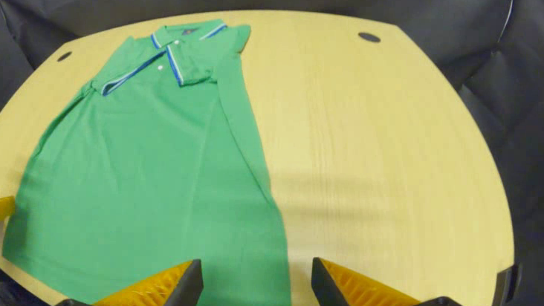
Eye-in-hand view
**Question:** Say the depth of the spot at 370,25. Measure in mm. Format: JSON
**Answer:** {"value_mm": 523}

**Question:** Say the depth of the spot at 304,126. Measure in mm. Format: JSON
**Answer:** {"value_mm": 287}

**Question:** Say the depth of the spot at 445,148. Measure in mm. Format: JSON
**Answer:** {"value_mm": 274}

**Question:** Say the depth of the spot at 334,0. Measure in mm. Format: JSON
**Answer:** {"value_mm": 510}

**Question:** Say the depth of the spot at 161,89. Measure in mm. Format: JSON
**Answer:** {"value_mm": 323}

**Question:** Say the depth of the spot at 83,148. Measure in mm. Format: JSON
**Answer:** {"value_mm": 251}

